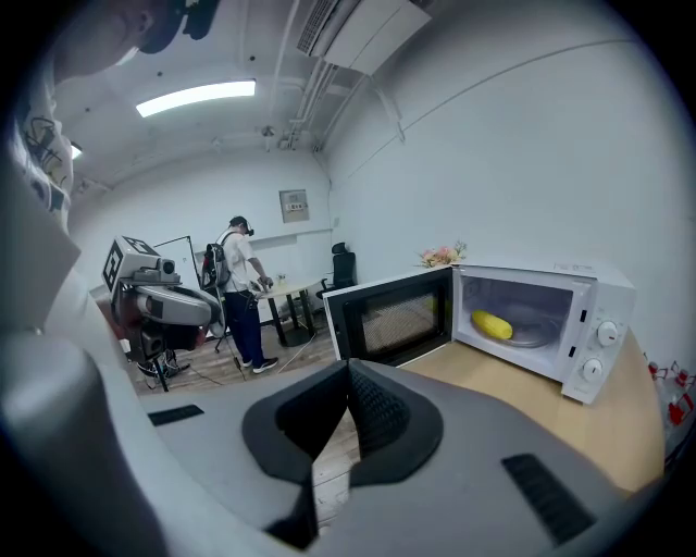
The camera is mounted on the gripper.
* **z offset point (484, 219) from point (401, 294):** 0.51 metres.
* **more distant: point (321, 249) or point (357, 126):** Point (321, 249).
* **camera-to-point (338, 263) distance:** 2.64 metres.
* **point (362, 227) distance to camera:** 2.19 metres.
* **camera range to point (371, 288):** 0.34 metres.
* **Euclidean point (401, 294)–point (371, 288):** 0.08 metres.
